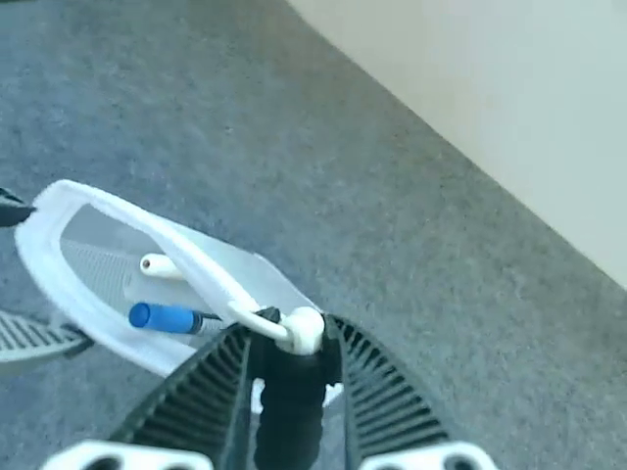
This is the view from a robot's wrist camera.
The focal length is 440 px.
I want to know how far the surface at x=571, y=341 is from the surface at x=526, y=255.
Approximately 9.0 cm
Where along the depth axis is the surface at x=603, y=326, counting from the camera?
Approximately 40.7 cm
What distance is there between the surface at x=536, y=415 and the surface at x=255, y=192?
Approximately 29.9 cm
How far into the scene is the surface at x=526, y=255, counting from the camera?
Approximately 43.9 cm
Which one's further back, the surface at x=536, y=415 or the surface at x=255, y=192?
The surface at x=255, y=192
How far does the surface at x=571, y=341 lie from the point of view of this shot?
Approximately 39.0 cm
Depth estimate for the surface at x=367, y=19, please.
Approximately 54.8 cm
Determine whether the surface at x=98, y=38 is positioned at a distance of less than 36 cm from the camera. Yes or no?
No
